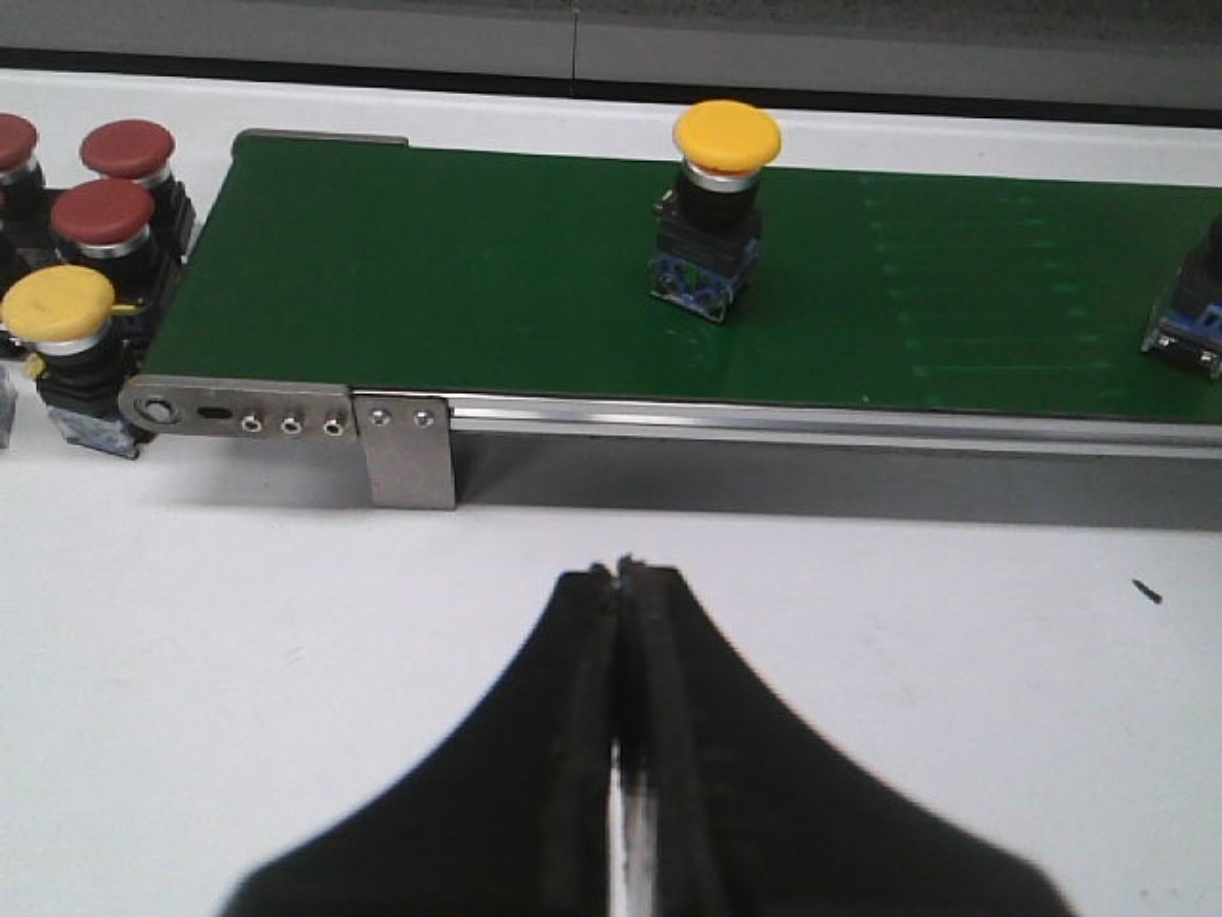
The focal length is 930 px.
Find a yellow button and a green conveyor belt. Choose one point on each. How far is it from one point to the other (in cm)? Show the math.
Yellow button: at (722, 134), depth ≈ 32.6 cm
Green conveyor belt: at (371, 266), depth ≈ 38.1 cm
Offset across the image ≈ 14.1 cm
Depth offset = 38.1 − 32.6 = 5.5 cm
Straight-line distance = √(offset across the image² + depth offset²) = √(14.1² + 5.5²) = 15.1 cm
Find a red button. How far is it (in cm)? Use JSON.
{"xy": [104, 211], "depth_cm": 38.2}
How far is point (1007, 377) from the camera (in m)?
0.363
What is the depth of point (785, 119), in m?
0.598
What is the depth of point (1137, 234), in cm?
43.0
